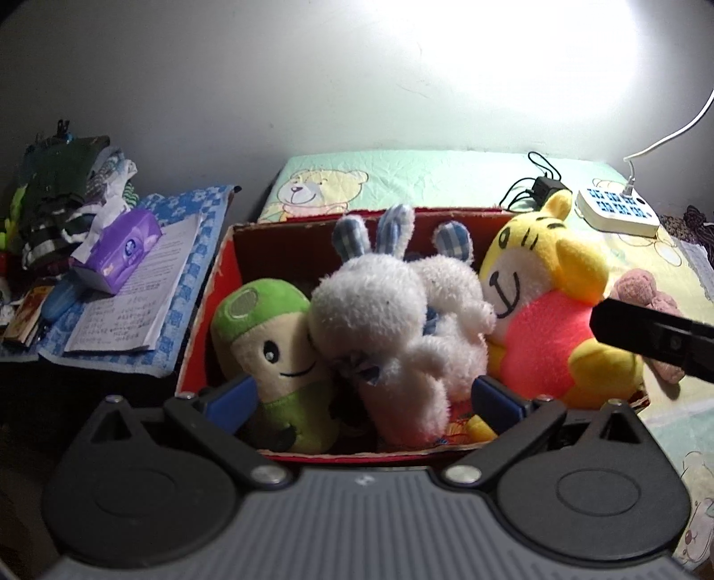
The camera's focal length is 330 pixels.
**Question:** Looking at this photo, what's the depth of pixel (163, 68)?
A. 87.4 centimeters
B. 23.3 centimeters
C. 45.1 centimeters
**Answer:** C

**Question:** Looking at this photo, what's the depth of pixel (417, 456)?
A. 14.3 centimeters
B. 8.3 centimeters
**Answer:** A

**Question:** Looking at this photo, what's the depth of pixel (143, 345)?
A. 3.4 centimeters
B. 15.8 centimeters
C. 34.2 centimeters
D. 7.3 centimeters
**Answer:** C

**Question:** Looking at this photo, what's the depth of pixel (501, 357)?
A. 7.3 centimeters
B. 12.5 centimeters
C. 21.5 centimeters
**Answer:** C

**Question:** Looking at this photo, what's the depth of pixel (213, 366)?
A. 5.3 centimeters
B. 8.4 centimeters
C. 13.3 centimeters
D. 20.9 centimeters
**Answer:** D

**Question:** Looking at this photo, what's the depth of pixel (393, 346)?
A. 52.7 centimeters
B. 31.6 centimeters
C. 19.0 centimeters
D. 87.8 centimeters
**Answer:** C

